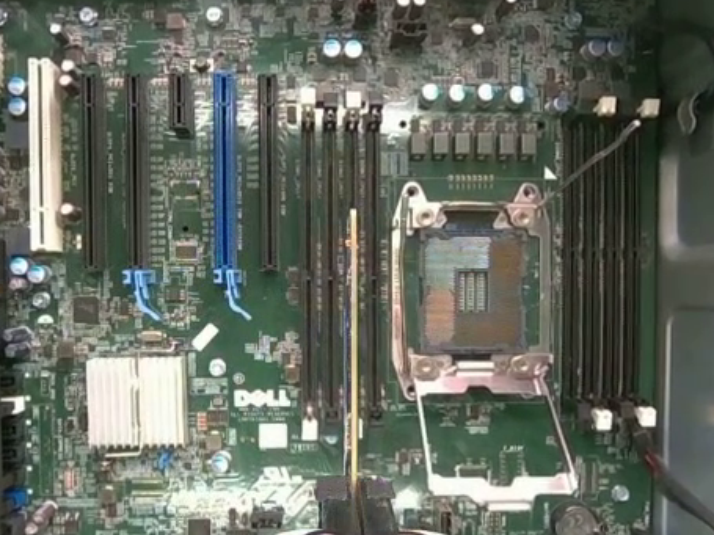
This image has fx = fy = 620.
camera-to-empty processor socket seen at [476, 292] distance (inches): 11.7
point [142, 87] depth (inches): 11.3
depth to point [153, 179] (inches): 11.4
